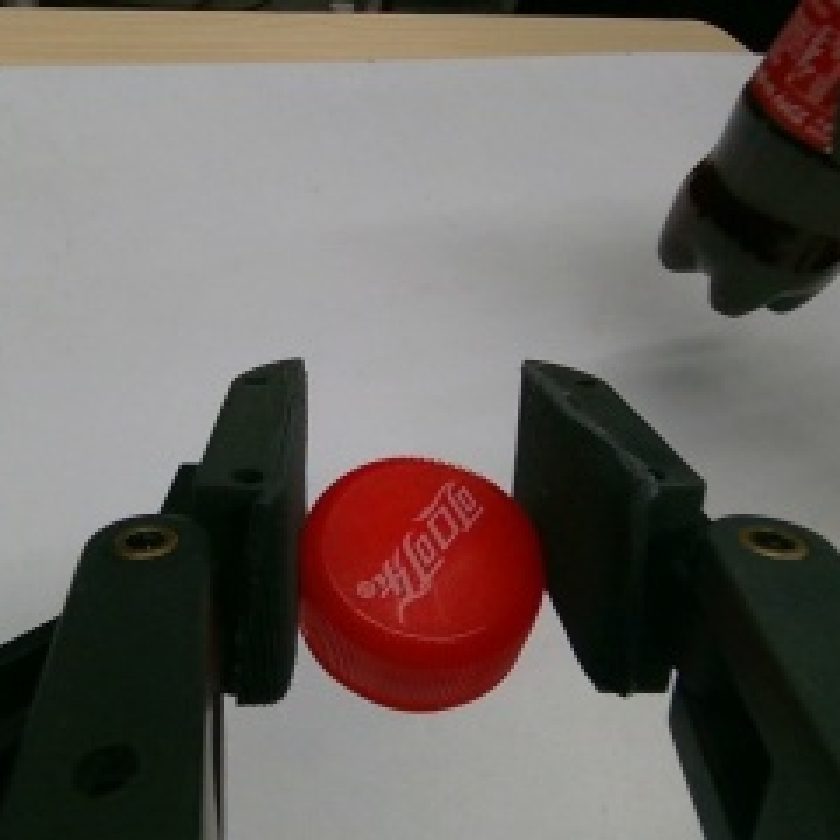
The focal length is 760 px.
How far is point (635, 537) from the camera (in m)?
0.079
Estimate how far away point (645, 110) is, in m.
0.457
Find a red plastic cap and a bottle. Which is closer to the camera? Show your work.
Red plastic cap: pixel (421, 582), depth ≈ 8.9 cm
Bottle: pixel (782, 173), depth ≈ 24.5 cm
Comparison: 8.9 < 24.5
Answer: red plastic cap
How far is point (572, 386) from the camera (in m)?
0.099
